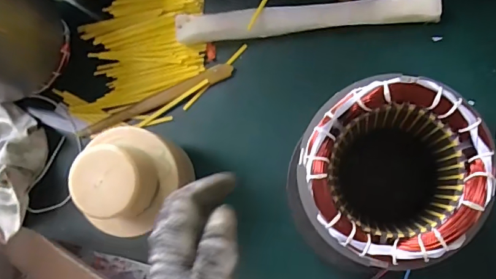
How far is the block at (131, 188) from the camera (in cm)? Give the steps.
Edges: (168, 140), (94, 227)
Physical size ≈ 11.4 cm
Size in pixels = √((168 - 94)² + (227 - 140)²) = 114 px
Focal length ≈ 420 px
Depth = focal length × physical size / size in pixels = 420 × 11.4 / 114 = 42.0 cm
